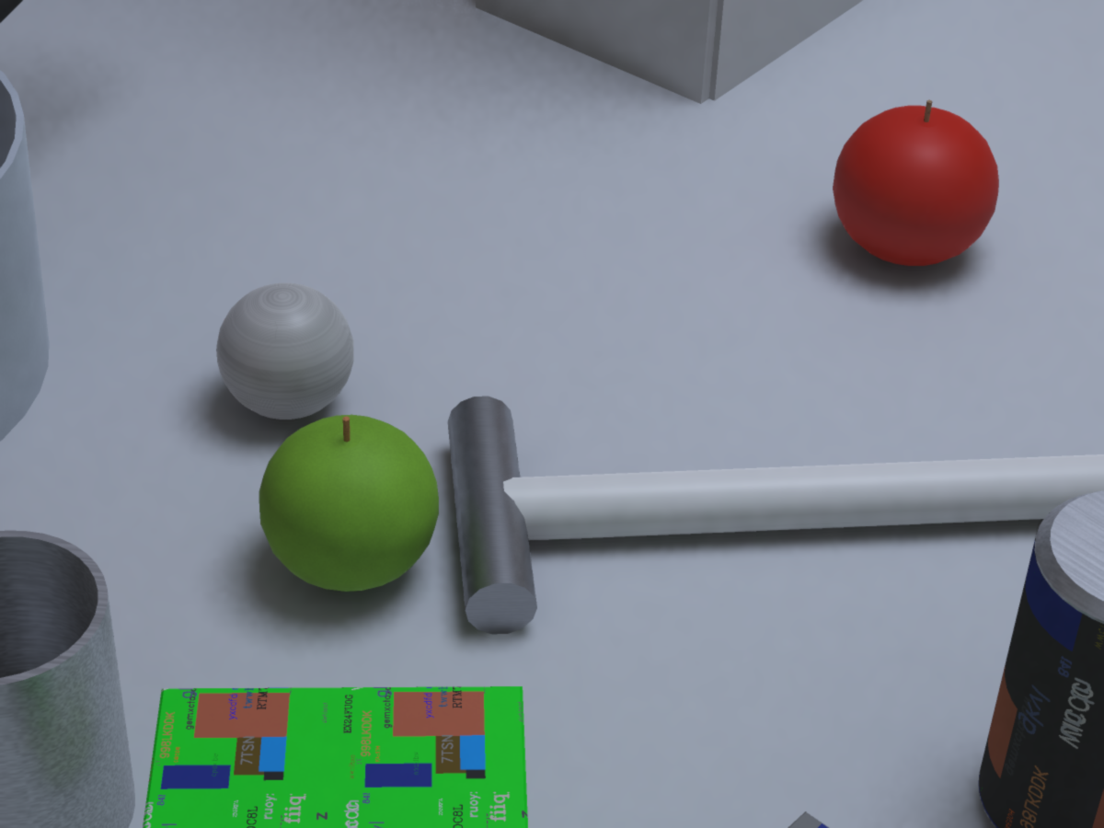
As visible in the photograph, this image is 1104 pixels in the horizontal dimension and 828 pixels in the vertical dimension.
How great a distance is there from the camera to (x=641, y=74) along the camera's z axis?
44.36 inches

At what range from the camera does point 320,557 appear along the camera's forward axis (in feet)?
2.588

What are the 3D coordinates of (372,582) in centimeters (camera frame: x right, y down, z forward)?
(-6.7, 6.3, 80.2)

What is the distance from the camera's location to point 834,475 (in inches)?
33.35

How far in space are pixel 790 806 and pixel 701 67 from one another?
1.540ft

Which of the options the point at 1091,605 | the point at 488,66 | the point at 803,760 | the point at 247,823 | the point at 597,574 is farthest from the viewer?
the point at 488,66

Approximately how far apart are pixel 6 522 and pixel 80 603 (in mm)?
153

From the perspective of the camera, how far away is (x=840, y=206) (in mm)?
986

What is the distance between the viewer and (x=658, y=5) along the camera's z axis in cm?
109.6

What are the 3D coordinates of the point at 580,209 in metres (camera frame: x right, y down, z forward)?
(0.014, -0.098, 1.031)

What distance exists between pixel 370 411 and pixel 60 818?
26.4 cm

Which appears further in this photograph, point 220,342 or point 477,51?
point 477,51

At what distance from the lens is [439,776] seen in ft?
1.786

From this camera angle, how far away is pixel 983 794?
0.745 metres

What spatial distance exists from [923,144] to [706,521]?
22.8cm

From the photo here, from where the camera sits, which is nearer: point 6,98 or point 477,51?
point 6,98

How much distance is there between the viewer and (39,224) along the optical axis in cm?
100.6
